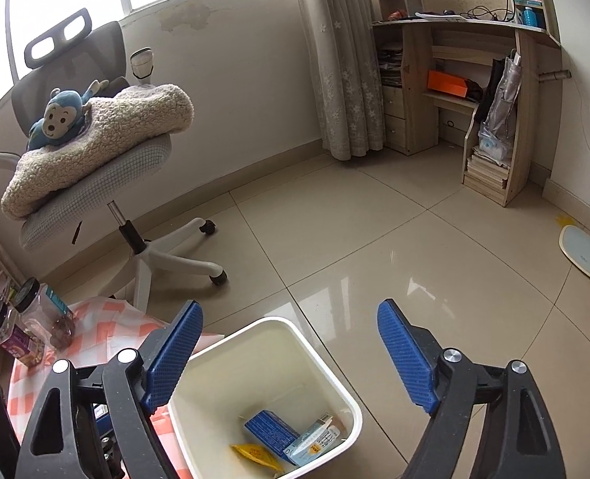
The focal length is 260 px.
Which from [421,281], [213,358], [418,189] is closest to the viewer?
[213,358]

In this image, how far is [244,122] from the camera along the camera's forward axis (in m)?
1.18

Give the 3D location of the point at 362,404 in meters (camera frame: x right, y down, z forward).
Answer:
(0.149, 0.361, 0.468)

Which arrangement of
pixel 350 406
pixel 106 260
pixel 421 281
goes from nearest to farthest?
pixel 350 406
pixel 421 281
pixel 106 260

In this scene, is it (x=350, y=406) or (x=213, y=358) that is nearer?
(x=350, y=406)

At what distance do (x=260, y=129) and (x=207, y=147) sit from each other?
11.08 inches

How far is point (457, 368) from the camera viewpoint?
0.214ft

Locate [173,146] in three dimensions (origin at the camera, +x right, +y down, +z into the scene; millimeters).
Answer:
(-582, -445, 1090)

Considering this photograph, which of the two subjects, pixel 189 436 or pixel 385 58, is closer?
pixel 189 436

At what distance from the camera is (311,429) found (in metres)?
0.39

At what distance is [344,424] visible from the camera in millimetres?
398

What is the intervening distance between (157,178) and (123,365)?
4.208 ft

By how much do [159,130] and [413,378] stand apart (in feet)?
1.97

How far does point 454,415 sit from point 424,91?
142.8cm

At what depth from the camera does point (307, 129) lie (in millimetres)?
1343

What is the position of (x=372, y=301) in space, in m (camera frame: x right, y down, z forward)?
(0.207, 0.168, 0.663)

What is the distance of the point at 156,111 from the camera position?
0.44 metres

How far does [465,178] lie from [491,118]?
1.089 ft

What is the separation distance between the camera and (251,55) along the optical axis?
1006 millimetres

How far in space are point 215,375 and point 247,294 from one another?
1.343 ft

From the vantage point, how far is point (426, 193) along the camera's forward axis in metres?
0.96

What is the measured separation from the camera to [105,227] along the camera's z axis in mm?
1108

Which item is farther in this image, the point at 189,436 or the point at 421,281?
the point at 421,281
